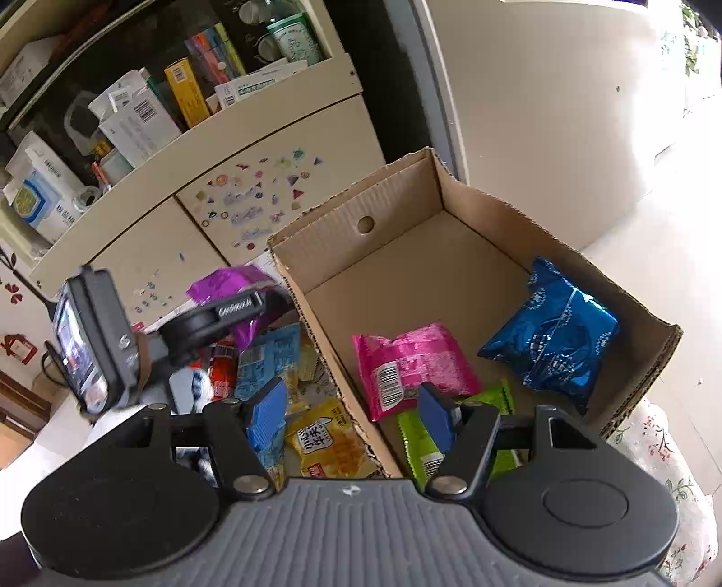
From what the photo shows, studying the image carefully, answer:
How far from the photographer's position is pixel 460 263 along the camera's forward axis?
312mm

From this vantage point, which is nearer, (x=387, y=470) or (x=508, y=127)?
(x=387, y=470)

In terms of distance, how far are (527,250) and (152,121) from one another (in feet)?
1.37

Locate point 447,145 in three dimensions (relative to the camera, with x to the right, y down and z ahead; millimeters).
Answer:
(134, -225, 412)

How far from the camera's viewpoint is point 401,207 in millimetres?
339

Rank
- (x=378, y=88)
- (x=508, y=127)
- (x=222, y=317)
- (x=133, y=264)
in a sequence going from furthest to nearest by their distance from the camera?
(x=378, y=88)
(x=133, y=264)
(x=508, y=127)
(x=222, y=317)

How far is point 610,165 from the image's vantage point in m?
0.44

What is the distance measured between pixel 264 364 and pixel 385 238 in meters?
0.18

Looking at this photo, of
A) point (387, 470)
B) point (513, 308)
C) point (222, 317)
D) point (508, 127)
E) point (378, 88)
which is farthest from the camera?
point (378, 88)

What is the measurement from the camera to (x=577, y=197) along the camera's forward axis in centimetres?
47.0

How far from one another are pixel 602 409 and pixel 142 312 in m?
0.58

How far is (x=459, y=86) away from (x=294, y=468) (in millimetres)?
410

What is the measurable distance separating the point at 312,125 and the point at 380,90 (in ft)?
0.53

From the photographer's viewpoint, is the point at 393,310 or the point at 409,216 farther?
the point at 409,216

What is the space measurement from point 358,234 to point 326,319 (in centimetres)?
9.2

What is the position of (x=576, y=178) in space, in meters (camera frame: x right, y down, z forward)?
(0.376, -0.217, 0.436)

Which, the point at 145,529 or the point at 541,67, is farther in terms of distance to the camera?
the point at 541,67

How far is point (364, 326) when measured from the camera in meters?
0.31

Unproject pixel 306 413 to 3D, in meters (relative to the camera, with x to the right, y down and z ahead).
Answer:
(-0.038, 0.089, 0.271)

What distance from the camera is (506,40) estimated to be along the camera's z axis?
0.26 m

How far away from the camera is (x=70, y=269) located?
1.160 ft

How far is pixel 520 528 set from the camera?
0.04 meters

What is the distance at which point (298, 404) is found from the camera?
0.27 meters
